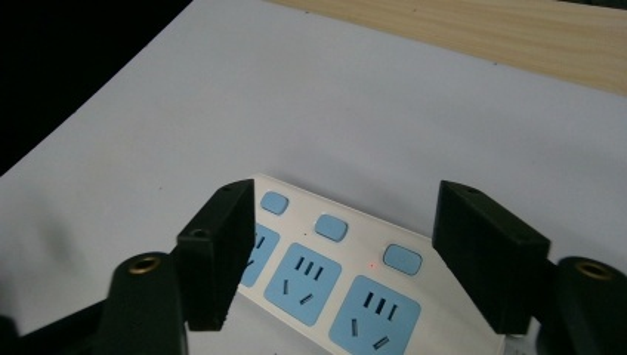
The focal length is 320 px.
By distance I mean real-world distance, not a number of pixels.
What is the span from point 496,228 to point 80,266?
323 millimetres

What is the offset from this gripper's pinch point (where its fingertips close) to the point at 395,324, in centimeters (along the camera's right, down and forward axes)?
(2.9, 6.1, 3.3)

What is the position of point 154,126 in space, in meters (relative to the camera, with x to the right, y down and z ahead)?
(-0.166, -0.053, 0.337)

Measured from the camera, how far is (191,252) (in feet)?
0.221

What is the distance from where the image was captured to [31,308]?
0.273 metres

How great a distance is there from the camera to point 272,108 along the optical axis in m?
0.286

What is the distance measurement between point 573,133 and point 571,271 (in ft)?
0.545

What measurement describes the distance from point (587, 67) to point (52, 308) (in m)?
0.435

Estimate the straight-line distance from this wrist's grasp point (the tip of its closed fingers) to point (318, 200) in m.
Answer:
0.079

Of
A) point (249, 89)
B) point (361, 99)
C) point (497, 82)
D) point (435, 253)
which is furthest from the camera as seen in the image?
point (249, 89)

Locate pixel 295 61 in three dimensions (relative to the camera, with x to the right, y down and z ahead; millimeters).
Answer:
(-17, -111, 307)

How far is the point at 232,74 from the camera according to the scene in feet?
1.089

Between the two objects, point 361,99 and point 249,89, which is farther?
point 249,89

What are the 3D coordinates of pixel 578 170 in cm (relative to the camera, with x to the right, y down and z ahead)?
(14.7, -0.4, 17.6)

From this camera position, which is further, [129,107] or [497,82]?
[129,107]

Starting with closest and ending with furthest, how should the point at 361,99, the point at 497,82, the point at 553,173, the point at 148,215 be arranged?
1. the point at 553,173
2. the point at 497,82
3. the point at 361,99
4. the point at 148,215

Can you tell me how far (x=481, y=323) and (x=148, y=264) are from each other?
0.436 feet

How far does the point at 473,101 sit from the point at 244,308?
20.6 centimetres

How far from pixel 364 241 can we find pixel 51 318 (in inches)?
10.59

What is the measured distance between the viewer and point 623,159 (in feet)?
0.561

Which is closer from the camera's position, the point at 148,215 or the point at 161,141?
the point at 148,215

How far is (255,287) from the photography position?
7.00 inches

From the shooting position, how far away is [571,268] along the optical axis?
0.209 ft

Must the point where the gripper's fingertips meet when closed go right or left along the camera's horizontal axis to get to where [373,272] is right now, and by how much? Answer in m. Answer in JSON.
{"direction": "right", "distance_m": 0.021}

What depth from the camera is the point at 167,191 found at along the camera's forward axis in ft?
0.927

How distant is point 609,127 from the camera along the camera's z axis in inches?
7.14

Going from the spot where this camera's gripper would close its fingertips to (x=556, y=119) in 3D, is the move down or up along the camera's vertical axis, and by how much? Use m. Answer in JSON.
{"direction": "up", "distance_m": 0.042}
